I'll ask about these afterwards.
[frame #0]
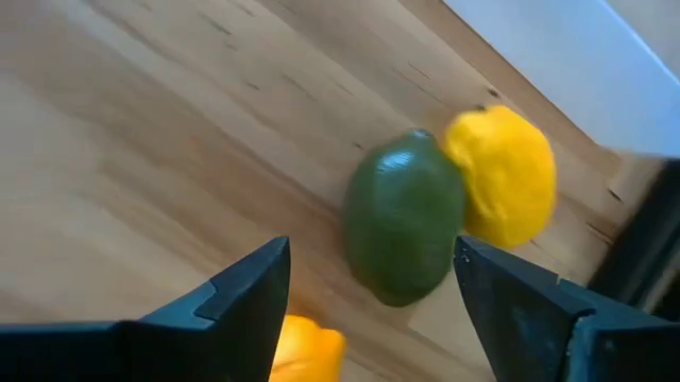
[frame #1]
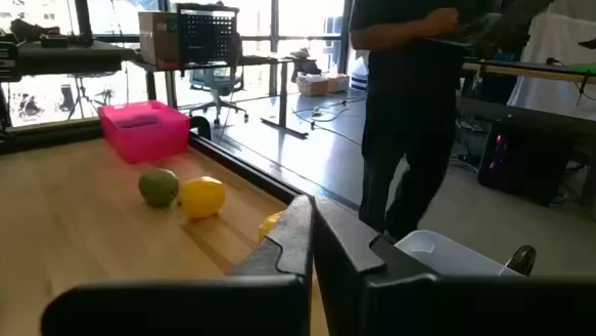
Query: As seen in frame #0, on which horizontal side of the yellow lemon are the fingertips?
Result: left
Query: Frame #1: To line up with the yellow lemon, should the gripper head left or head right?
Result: left
